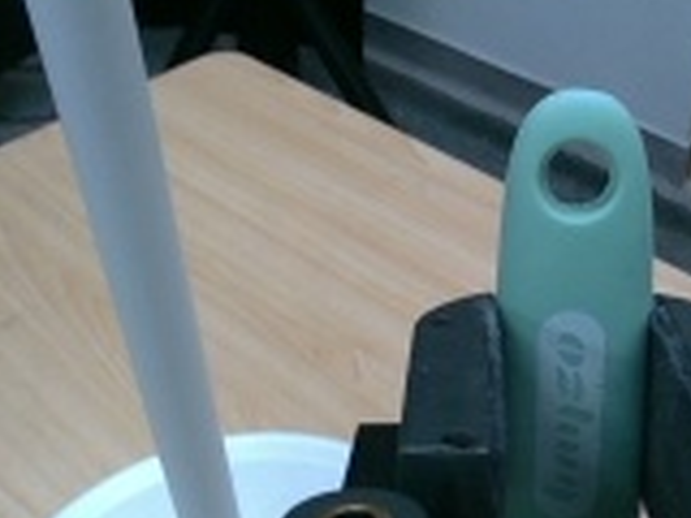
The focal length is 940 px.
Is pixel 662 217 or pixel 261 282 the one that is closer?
pixel 261 282

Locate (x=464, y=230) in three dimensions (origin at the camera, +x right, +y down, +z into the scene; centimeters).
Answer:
(7.3, -1.7, 56.8)

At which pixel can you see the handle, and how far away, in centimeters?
(572, 360), 9.9 centimeters

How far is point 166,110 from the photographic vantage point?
682 mm

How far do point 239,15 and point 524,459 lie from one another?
5.369ft

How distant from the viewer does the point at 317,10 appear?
1581mm

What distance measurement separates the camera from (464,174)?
612 mm

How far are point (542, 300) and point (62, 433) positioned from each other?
0.40 metres

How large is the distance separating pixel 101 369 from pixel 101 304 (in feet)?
0.16

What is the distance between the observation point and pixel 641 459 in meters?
0.11

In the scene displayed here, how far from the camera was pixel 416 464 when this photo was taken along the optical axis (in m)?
0.07

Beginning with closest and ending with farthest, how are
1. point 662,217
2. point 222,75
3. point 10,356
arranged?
point 10,356, point 222,75, point 662,217

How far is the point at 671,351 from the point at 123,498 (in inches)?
14.36

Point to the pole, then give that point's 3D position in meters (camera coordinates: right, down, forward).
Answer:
(127, 205), at (-0.047, -0.012, 0.218)

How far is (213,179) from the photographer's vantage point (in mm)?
617

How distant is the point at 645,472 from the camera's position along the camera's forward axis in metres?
0.10

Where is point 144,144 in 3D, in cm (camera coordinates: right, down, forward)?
(-4.2, -2.4, 21.3)

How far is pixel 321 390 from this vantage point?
473mm

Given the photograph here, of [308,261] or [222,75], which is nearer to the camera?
[308,261]
